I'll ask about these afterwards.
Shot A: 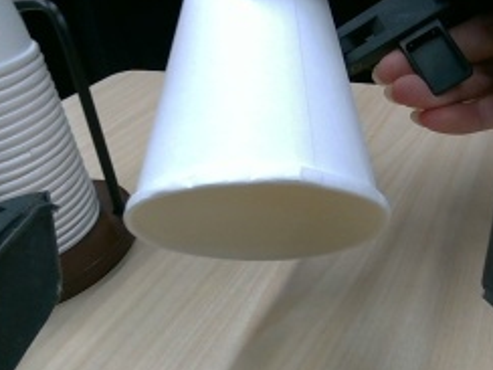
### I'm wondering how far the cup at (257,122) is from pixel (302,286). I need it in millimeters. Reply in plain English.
Straight line: 118 mm.

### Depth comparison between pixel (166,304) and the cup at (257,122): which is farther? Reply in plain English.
That would be pixel (166,304).

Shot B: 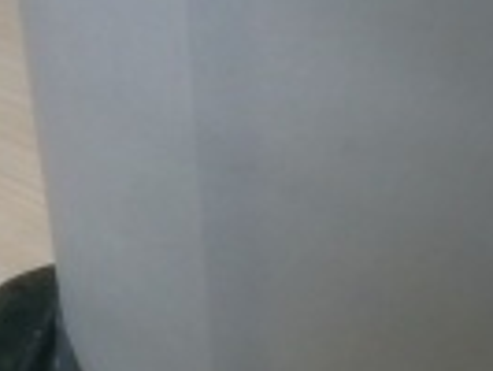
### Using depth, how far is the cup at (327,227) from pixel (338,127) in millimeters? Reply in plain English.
roughly 7 mm

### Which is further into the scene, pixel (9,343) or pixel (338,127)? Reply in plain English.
That would be pixel (9,343).

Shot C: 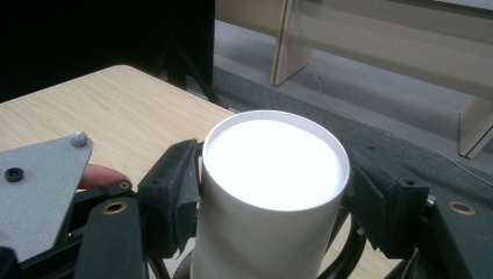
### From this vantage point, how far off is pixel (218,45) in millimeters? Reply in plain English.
I'd estimate 2193 mm.

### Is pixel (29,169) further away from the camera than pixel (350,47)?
No.

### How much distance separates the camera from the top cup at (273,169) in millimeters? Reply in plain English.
Approximately 87 mm.

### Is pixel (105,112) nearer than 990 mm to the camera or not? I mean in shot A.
Yes.

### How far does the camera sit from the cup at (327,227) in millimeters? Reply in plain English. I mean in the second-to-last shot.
53 mm, roughly.

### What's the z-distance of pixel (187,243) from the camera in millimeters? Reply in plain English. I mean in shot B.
The depth is 55 mm.

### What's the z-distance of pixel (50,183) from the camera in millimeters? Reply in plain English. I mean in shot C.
Close to 75 mm.

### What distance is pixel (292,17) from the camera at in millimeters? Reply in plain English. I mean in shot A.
125 mm or so.

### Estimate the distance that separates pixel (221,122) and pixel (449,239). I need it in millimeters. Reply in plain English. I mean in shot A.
158 mm

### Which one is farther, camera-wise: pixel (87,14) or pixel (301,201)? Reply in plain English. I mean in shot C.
Looks like pixel (87,14).

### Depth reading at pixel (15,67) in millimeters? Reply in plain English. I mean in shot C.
It's about 807 mm away.

